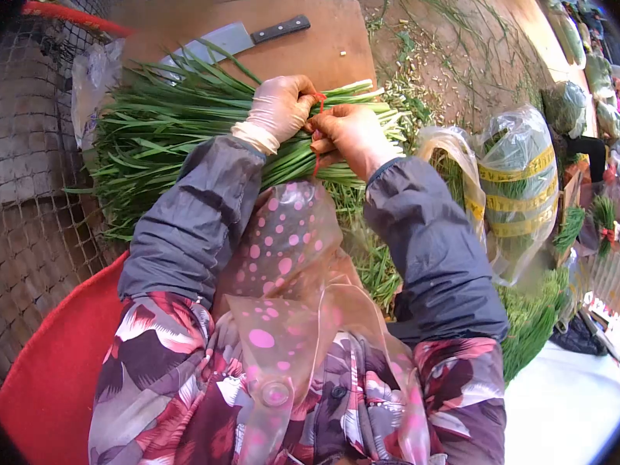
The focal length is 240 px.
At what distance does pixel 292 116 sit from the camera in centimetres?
23.9

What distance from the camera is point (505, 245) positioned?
729 millimetres

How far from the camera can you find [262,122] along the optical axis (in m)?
0.23

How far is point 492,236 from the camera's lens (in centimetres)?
79.3

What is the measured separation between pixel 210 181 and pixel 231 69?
238 mm

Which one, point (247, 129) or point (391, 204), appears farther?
point (247, 129)

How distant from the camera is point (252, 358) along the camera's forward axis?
16.3 cm

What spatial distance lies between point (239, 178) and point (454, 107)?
83.8cm

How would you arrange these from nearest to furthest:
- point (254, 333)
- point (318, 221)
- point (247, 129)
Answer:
point (254, 333) → point (247, 129) → point (318, 221)

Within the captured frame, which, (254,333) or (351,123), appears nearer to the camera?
(254,333)

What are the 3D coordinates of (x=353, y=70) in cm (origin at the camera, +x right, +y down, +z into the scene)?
(7.5, -27.9, 33.5)

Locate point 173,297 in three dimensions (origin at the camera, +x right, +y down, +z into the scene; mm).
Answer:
(-116, 56, 174)

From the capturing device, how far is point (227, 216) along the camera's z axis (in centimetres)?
23.0

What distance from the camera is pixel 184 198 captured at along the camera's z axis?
20.3 cm

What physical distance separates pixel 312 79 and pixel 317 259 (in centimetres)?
28.9

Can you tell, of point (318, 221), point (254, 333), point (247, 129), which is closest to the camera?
point (254, 333)

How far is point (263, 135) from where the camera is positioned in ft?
0.76

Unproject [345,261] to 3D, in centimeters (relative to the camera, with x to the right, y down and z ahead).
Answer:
(8.3, 6.8, 54.8)

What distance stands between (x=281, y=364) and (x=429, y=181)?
0.715 feet

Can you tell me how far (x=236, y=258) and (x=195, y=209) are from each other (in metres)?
0.12

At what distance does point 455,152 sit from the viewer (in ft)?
1.86

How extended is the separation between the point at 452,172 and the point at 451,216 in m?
0.66

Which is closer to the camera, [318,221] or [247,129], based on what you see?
[247,129]
